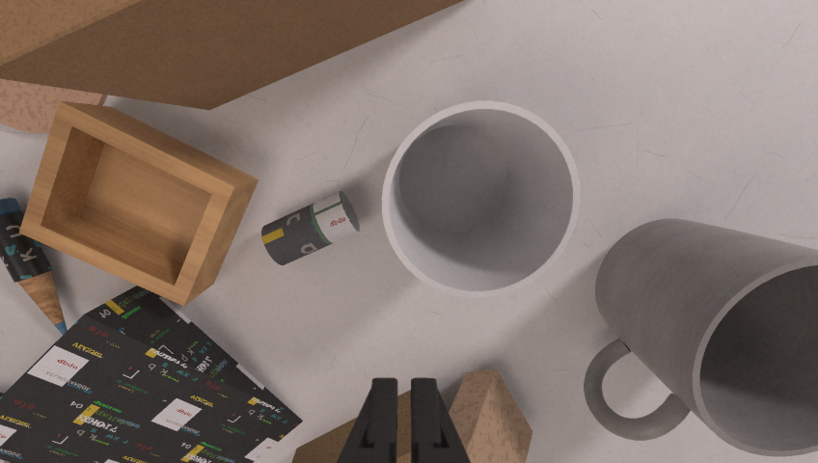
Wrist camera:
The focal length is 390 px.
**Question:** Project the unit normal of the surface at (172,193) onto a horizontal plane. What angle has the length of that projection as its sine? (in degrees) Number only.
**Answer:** 0

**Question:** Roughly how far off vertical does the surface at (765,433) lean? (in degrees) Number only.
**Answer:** 0

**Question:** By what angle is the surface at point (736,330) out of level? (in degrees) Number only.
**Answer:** 87

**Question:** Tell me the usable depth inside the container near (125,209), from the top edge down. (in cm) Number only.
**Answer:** 3

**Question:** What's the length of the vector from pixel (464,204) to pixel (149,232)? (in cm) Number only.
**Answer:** 19

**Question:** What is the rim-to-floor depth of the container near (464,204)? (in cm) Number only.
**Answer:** 9

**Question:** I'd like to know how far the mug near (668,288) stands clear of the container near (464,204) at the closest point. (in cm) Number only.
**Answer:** 7

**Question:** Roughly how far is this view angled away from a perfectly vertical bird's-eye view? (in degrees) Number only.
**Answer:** 13

